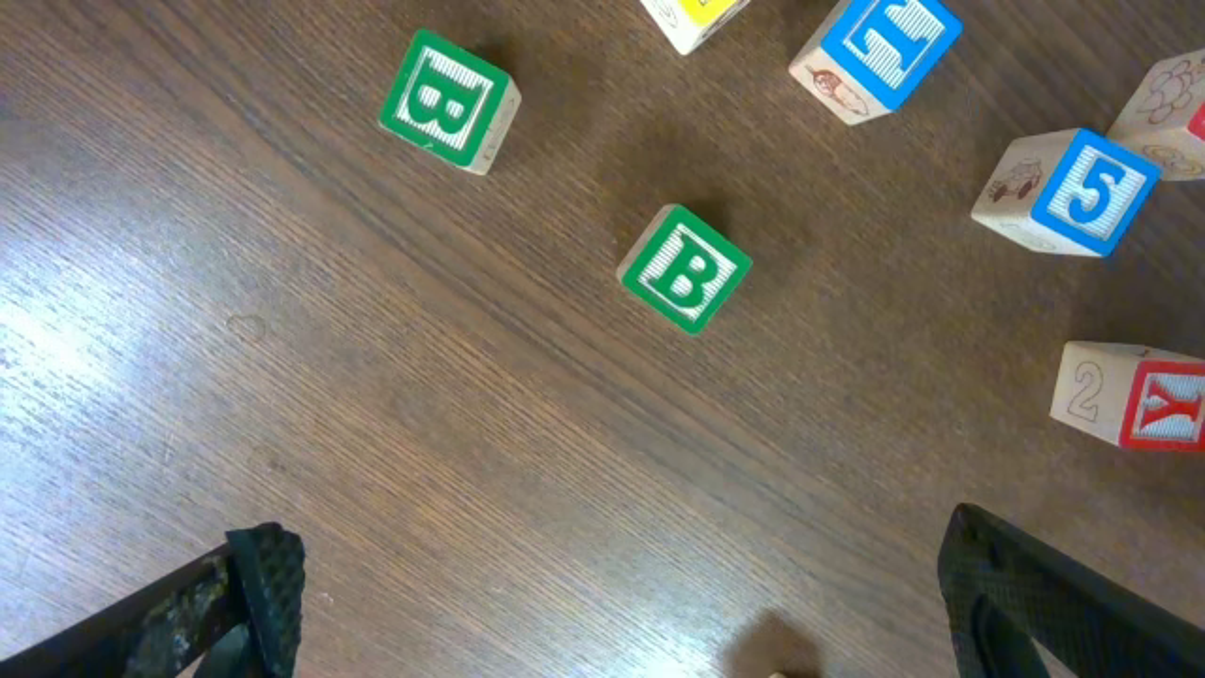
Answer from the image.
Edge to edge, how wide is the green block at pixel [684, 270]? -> 3.2 centimeters.
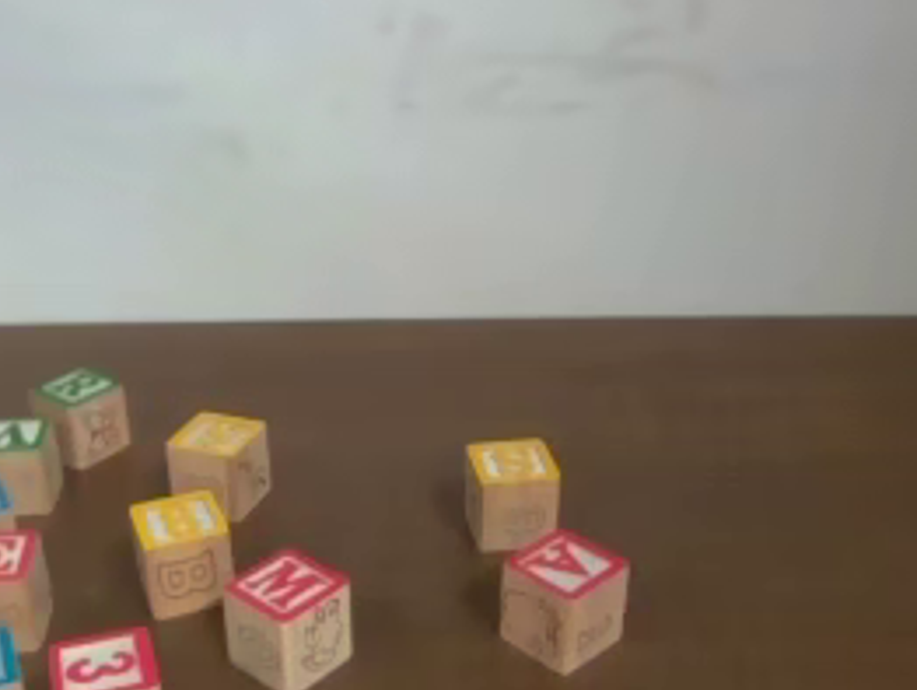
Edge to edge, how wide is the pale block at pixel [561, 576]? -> 4.0 centimeters.
